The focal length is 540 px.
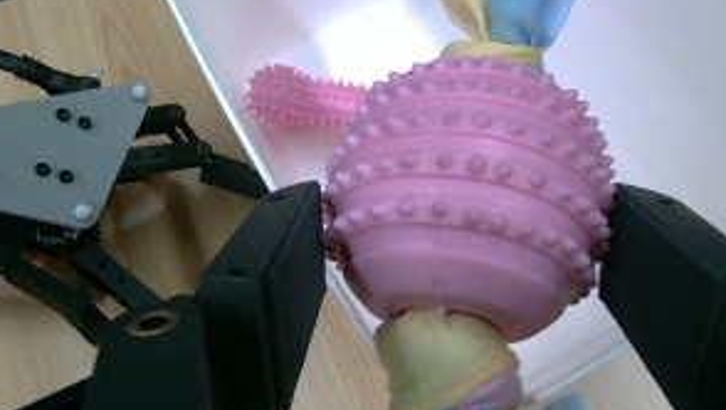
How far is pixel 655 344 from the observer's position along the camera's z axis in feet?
0.257

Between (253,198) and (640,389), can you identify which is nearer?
(640,389)

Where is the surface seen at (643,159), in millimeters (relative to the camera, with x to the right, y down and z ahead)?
(149, -24, 271)

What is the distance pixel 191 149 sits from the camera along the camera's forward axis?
285mm

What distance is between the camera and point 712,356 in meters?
0.067

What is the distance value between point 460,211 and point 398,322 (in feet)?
0.070

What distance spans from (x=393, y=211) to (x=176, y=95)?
309 millimetres

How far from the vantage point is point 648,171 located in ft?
0.891

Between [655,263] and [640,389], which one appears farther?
[640,389]

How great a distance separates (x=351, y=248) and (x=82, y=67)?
35.0 cm

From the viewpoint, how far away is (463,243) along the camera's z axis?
81 millimetres

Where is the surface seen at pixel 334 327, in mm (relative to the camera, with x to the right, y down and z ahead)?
(-14, 66, 292)

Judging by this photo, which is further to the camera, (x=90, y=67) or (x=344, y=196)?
(x=90, y=67)

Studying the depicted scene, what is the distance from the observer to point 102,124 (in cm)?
20.7

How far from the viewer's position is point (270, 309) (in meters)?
0.072

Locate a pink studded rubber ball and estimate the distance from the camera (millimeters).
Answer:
[472,198], 81 millimeters

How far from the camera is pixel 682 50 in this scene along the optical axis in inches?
8.61

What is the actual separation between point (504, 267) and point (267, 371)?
38mm

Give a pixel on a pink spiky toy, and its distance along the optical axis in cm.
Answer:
(297, 97), 28.8 cm
